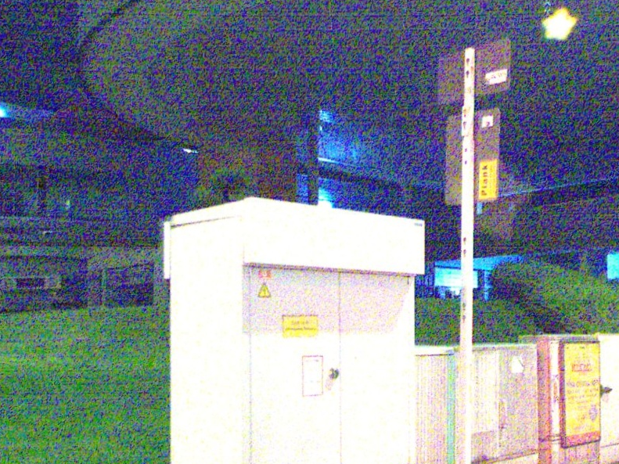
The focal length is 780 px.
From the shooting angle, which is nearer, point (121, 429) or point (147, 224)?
point (121, 429)

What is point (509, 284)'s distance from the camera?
17128 mm

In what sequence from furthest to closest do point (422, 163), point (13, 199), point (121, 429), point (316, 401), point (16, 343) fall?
point (13, 199)
point (422, 163)
point (16, 343)
point (121, 429)
point (316, 401)

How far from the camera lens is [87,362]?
884 cm

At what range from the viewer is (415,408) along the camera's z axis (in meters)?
4.60

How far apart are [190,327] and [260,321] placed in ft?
1.66

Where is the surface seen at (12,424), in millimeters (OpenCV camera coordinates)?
(-2333, 1460, 6062)

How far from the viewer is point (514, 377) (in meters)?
6.00

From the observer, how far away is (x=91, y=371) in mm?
8347

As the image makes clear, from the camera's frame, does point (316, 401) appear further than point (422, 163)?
No

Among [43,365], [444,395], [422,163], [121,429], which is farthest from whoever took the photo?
[422,163]

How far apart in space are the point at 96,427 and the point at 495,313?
9.41m

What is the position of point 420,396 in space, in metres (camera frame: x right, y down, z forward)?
(0.77, 1.08, 5.23)

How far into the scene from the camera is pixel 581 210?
45.2 metres

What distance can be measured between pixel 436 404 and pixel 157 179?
5080 cm

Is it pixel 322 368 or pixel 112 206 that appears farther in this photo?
pixel 112 206

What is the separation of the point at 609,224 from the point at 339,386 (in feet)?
142

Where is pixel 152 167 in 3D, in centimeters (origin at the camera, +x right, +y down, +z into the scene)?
(-1075, -423, 5439)

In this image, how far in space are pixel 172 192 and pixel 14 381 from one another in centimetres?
4847

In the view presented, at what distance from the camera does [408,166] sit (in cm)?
5207

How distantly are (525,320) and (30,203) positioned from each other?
53077mm

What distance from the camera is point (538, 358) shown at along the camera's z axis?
20.4 feet

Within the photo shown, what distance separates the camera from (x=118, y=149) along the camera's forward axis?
174 feet
